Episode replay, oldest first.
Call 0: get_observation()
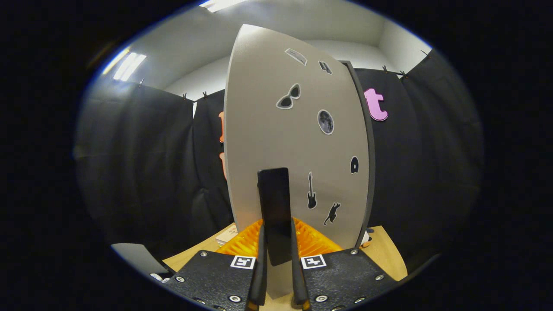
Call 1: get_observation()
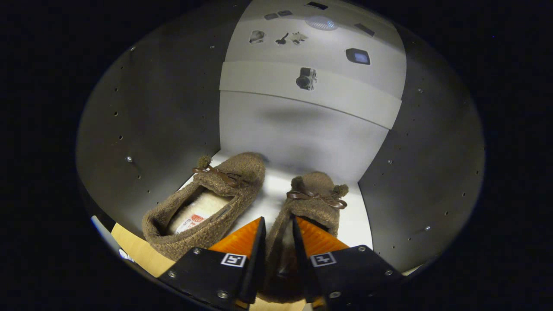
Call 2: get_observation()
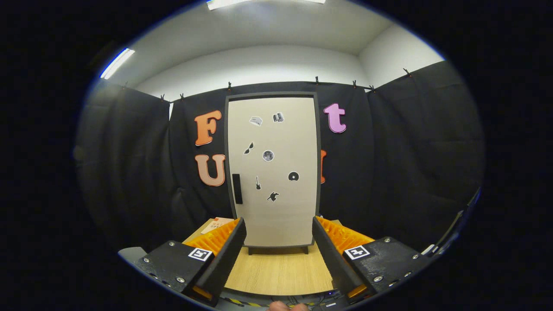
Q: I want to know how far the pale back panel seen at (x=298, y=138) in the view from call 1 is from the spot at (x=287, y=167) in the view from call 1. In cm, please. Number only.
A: 8.0
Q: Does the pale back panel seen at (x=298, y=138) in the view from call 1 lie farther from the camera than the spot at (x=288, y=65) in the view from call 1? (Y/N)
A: Y.
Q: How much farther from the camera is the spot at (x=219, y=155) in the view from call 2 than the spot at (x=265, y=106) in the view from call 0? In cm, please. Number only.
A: 92.8
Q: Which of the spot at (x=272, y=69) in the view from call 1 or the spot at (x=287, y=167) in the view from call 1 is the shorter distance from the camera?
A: spot at (x=272, y=69) in the view from call 1
